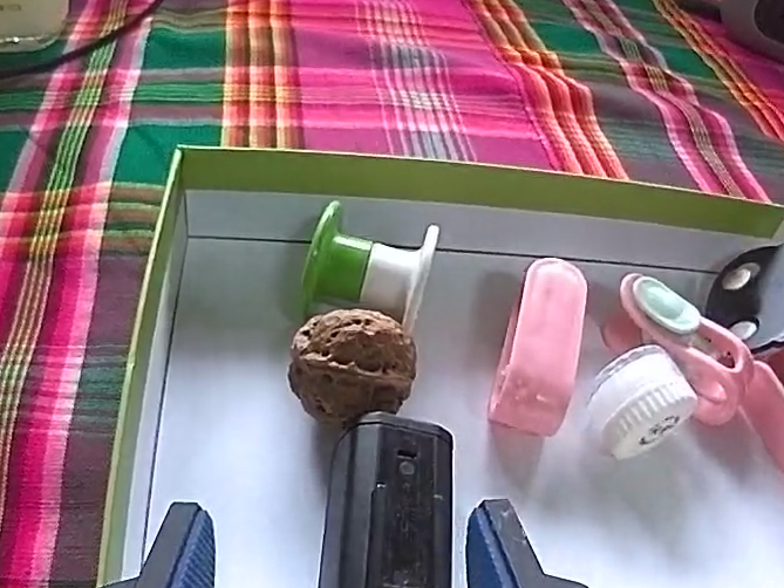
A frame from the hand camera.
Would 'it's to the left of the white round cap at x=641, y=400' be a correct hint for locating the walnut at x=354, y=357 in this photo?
yes
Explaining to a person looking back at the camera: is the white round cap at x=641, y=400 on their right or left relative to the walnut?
left
